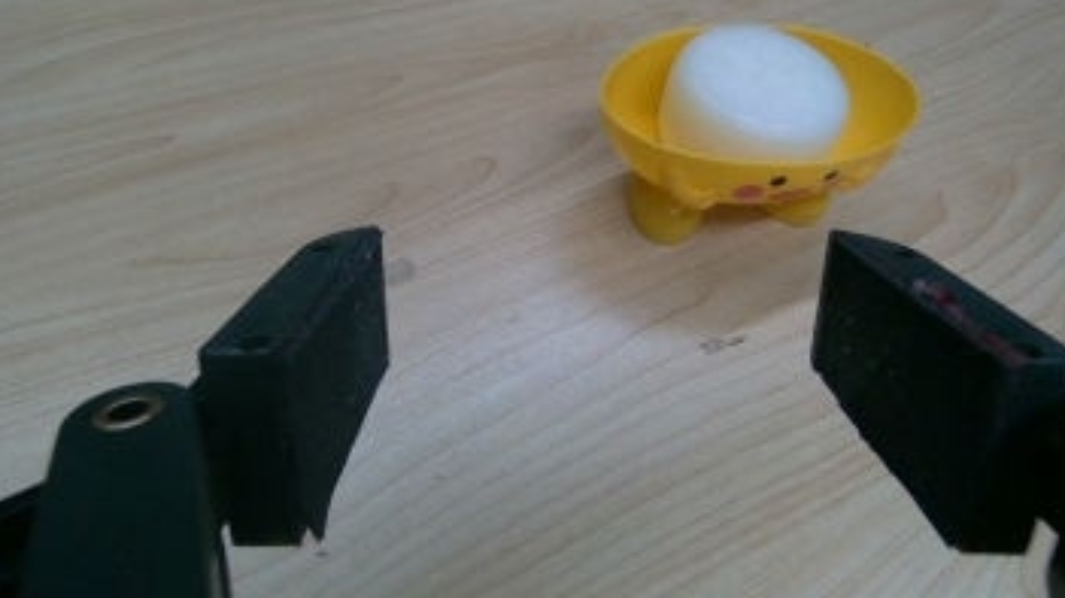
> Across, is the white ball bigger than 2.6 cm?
yes
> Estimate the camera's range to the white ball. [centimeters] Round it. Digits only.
23
